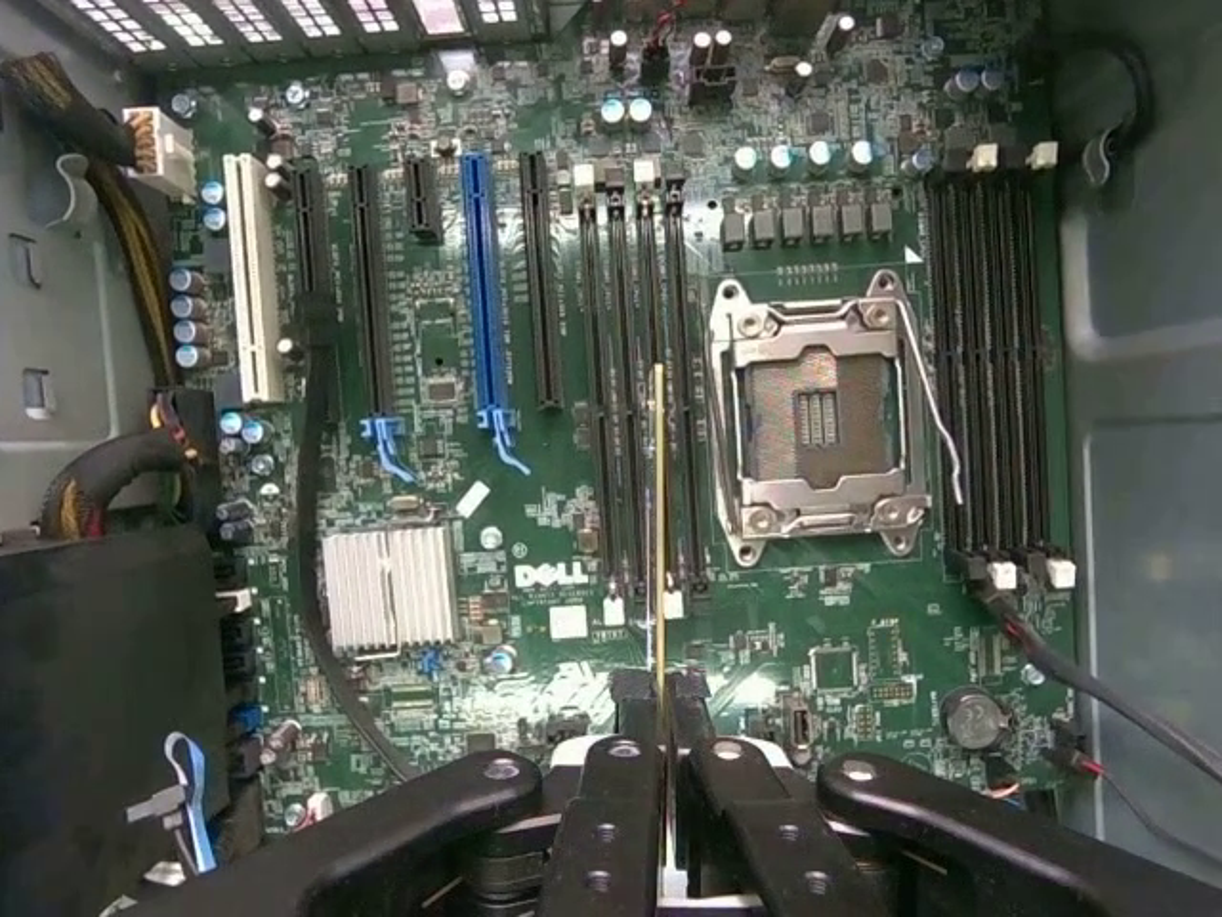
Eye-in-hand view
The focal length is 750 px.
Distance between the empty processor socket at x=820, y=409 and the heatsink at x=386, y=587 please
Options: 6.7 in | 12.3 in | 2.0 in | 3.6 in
6.7 in
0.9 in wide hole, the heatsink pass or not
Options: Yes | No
No
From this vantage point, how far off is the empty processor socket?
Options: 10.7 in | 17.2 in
10.7 in
